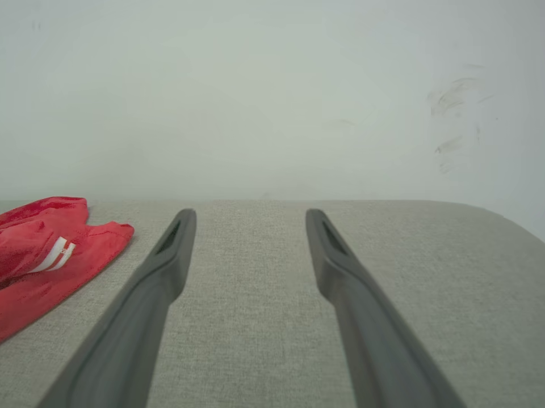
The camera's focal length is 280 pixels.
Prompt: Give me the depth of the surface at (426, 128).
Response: 54.5 centimeters

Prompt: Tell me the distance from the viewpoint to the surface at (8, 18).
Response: 41.1 centimeters

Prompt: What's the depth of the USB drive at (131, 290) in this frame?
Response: can't see any USB drive

